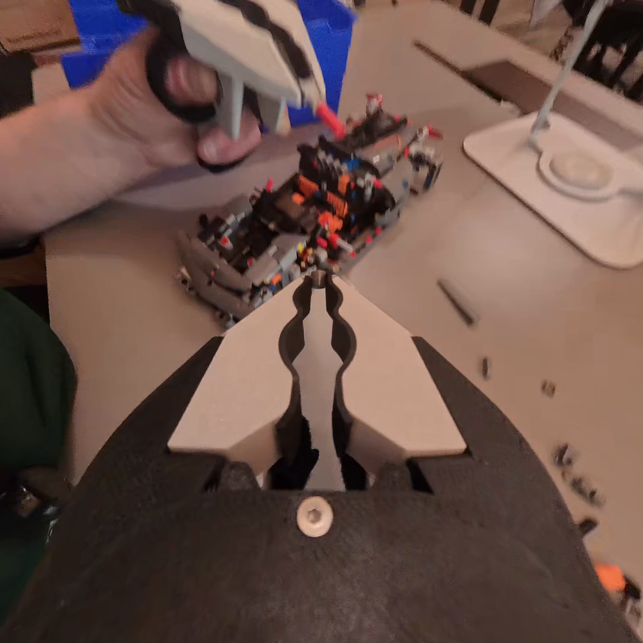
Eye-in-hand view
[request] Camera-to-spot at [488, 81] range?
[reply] ~17.5 in
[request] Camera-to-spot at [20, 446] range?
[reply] ~6.4 in
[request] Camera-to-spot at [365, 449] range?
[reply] ~2.8 in
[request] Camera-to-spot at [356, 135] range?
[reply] ~10.7 in
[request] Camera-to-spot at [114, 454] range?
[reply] ~2.5 in
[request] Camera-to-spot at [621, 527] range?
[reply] ~7.5 in
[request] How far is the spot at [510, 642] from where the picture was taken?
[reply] ~1.6 in
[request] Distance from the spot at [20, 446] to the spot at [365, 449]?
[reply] ~7.7 in
